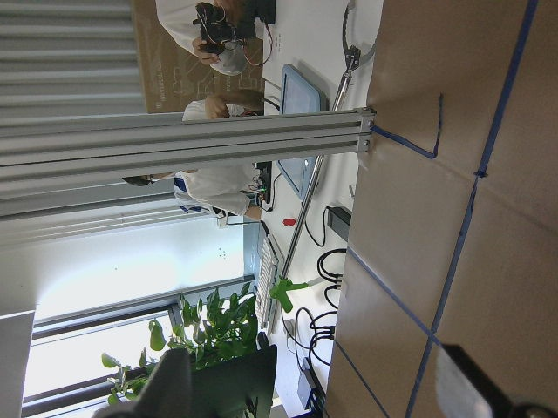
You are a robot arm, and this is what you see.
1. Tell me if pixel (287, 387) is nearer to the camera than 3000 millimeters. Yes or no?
yes
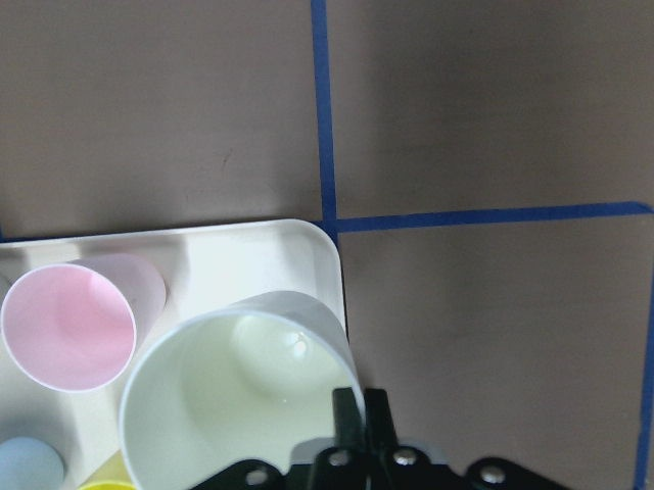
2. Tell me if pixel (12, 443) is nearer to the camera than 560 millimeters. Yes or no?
yes
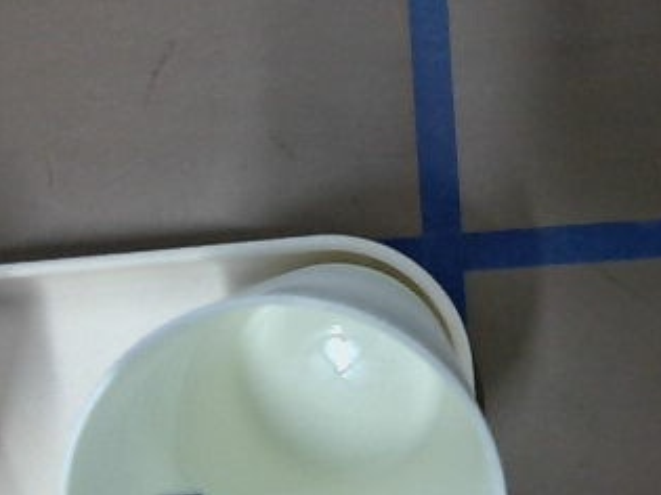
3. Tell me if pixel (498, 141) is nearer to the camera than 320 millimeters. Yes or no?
yes
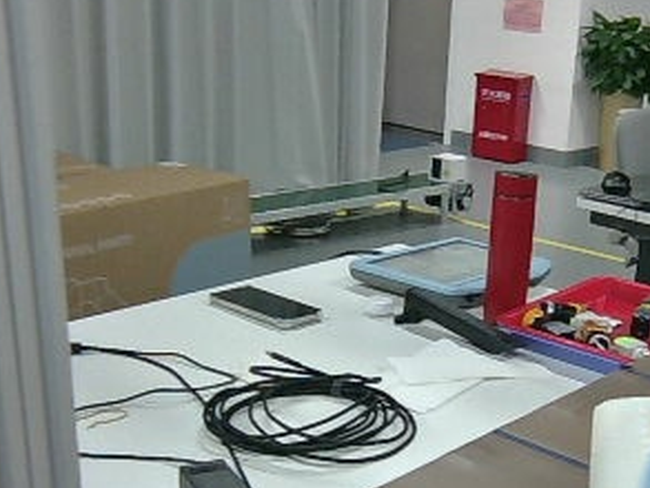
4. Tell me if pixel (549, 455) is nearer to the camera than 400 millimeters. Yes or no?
no
